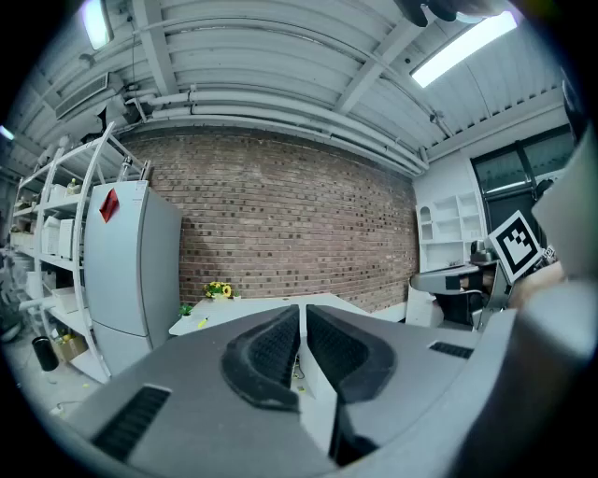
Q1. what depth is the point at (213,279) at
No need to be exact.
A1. It's roughly 1.08 meters from the lens.

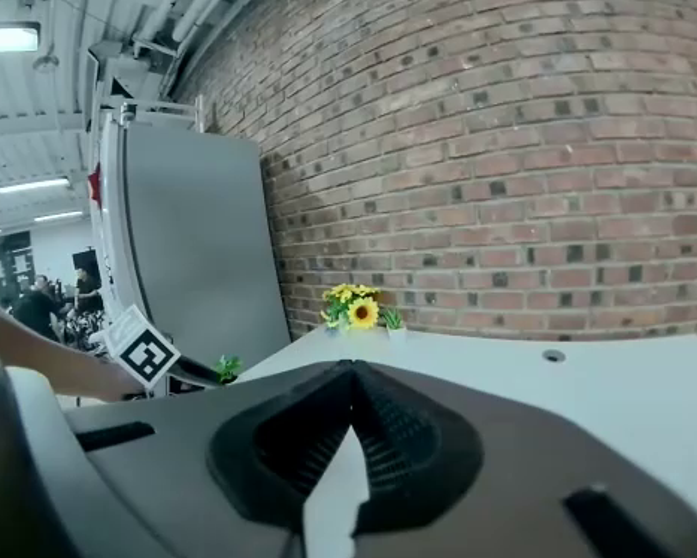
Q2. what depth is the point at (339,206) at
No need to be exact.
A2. It's roughly 0.72 meters from the lens.

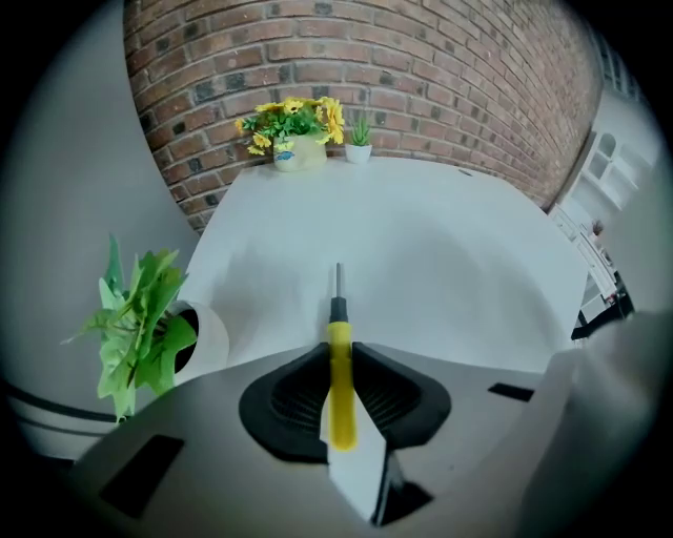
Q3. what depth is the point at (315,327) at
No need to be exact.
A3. It's roughly 0.12 meters from the lens.

